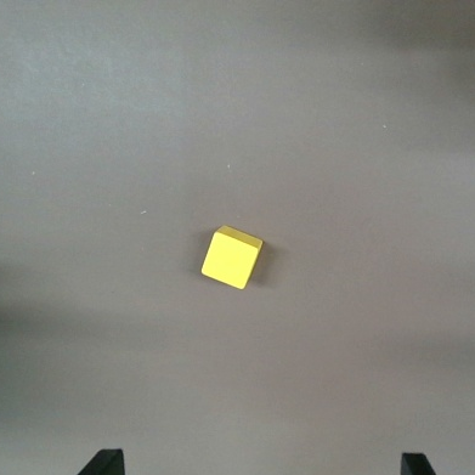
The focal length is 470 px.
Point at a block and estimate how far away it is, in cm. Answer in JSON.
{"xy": [232, 258], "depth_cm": 50.3}
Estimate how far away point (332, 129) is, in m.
0.508
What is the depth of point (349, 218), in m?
0.535
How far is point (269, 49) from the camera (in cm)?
48.7
